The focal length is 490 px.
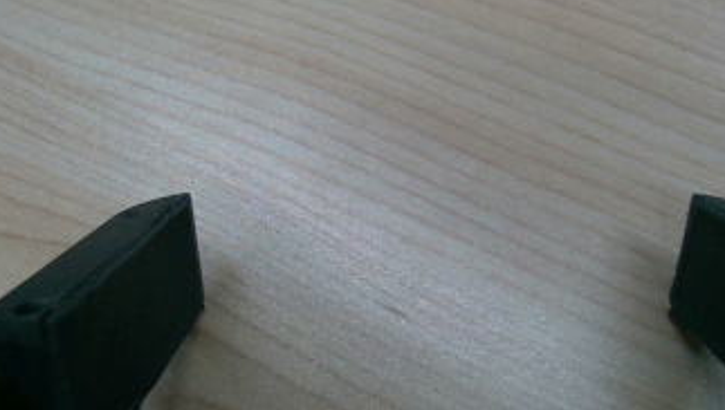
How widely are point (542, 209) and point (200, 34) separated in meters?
0.096

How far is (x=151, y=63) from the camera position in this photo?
12.5cm

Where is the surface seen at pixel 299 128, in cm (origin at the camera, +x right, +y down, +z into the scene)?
(-1.5, -1.8, 11.5)

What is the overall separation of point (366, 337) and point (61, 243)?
0.221 feet

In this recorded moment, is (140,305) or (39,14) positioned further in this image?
(39,14)

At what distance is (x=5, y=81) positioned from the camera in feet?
0.412

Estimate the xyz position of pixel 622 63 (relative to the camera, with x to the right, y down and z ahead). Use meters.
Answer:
(0.066, -0.036, 0.117)

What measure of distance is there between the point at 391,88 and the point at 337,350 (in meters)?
0.062

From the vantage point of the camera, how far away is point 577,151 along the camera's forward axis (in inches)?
4.26

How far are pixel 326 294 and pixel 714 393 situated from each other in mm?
74

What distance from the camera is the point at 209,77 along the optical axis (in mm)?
122

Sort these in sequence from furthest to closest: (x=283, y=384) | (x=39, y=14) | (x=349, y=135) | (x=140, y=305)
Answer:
(x=39, y=14) > (x=349, y=135) > (x=283, y=384) > (x=140, y=305)

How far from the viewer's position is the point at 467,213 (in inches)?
4.09

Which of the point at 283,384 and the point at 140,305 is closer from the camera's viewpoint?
the point at 140,305

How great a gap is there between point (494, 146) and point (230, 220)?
6.1 centimetres

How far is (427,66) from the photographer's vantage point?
0.395ft

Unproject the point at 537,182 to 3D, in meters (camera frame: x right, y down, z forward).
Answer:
(0.039, -0.005, 0.106)

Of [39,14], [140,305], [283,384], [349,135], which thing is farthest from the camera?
[39,14]

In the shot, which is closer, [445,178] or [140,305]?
[140,305]

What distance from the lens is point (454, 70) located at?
0.119m

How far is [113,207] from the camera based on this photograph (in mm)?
110

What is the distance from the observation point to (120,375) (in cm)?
6.5
